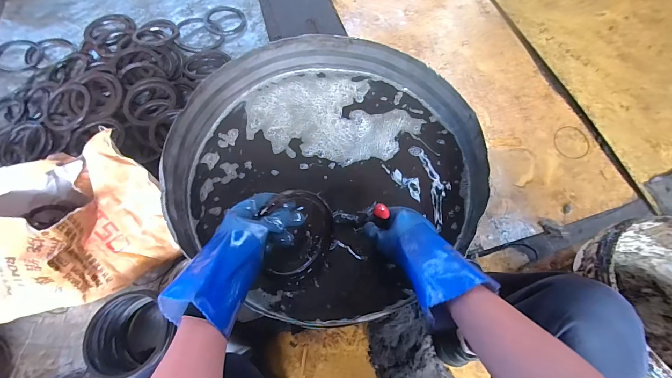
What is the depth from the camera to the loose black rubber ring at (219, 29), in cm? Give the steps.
Opposite edges: (203, 21), (246, 21)
Physical size across the line of sight ≈ 15.9 cm
Size in pixels = 246 − 203 = 43 px
Focal length ≈ 310 px
Depth = focal length × physical size / size in pixels = 310 × 15.9 / 43 = 114.6 cm
